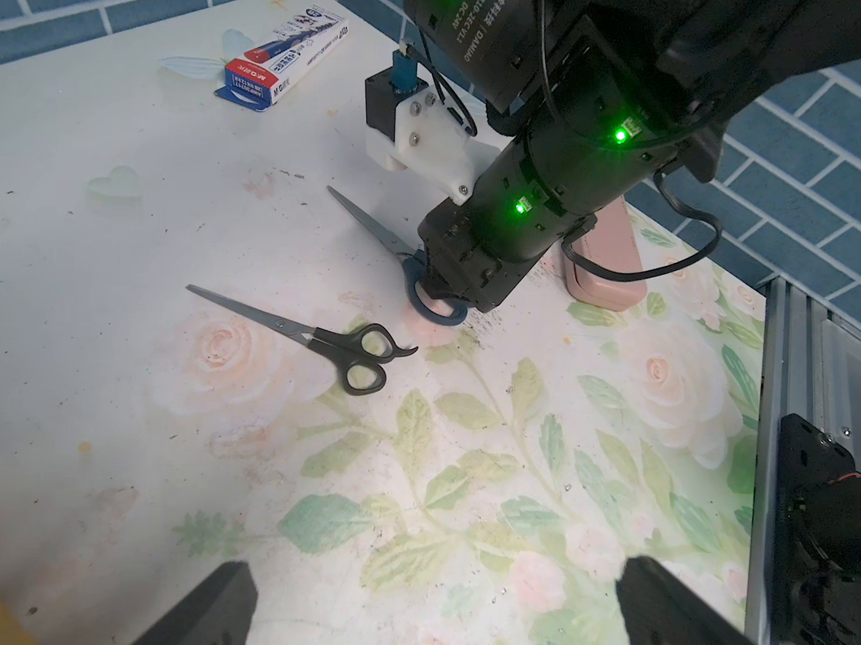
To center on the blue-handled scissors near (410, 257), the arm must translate left.
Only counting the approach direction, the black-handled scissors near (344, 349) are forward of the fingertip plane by 18.3 cm.
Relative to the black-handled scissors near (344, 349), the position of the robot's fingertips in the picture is lower.
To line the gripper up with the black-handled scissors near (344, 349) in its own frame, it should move 6.5 cm to the left and 4.5 cm down.
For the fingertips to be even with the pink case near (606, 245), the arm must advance 30.0 cm.
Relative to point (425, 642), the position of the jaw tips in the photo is higher.
